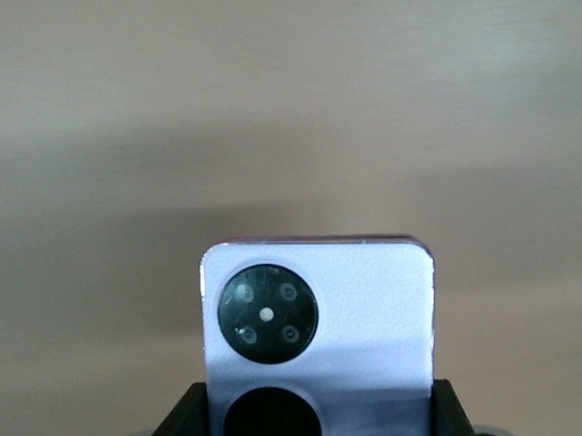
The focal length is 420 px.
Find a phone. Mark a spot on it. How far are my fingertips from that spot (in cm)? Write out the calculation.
Where the fingertips would meet: pixel (321, 392), depth ~ 16.4 cm
Phone: pixel (318, 324), depth ~ 13.9 cm
Ahead = object depth - fingertip depth = 13.9 - 16.4 = -2.5 cm
Right of the fingertips ~ 0.1 cm
Down from the fingertips ~ -3.2 cm
Distance = sqrt(ahead**2 + right**2 + down**2) = sqrt((-2.5)**2 + 0.1**2 + (-3.2)**2) = 4.1 cm
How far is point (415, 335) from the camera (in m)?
0.138
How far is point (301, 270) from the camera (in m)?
0.137
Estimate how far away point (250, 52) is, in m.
0.260
